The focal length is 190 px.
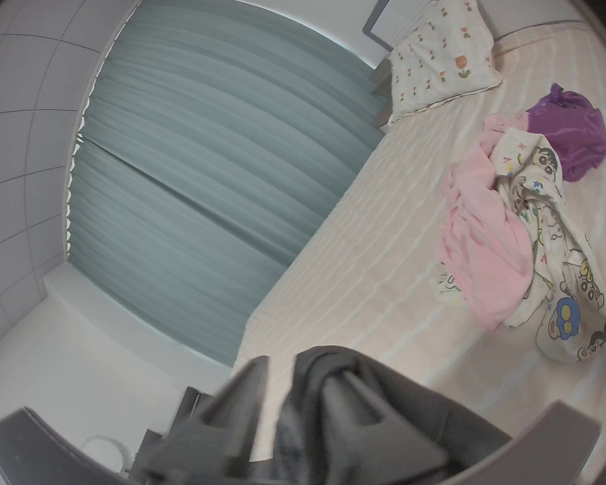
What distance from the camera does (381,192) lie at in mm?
668

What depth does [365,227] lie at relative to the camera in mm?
637

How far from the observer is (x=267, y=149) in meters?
1.275

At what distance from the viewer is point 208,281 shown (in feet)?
5.395

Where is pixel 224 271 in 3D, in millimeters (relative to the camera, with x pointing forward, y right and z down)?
(1609, -695, 258)

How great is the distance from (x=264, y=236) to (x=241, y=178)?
0.477 meters

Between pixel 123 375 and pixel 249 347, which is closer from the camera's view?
pixel 249 347

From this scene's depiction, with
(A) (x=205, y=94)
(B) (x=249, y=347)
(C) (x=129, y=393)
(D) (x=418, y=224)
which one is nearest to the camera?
(D) (x=418, y=224)

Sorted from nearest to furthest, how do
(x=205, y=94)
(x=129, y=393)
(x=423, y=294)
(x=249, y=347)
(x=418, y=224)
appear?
(x=423, y=294), (x=418, y=224), (x=249, y=347), (x=205, y=94), (x=129, y=393)

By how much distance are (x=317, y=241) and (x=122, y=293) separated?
2381mm

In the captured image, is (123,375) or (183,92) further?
(123,375)

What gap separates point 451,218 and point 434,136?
1.412 ft

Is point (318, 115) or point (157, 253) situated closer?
point (318, 115)

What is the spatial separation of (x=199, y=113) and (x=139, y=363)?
2.606m

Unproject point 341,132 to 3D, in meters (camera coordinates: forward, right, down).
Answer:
(1.260, 0.280, -0.777)

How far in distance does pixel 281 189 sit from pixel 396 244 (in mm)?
1084

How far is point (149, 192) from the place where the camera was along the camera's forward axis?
1317 mm

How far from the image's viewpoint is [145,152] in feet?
3.925

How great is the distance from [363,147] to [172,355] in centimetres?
286.5

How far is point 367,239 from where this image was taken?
1.915ft

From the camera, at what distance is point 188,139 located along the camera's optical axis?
1.203m

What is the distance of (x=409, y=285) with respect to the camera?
345mm

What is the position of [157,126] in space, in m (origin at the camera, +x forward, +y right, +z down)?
(1.138, -1.113, -0.938)
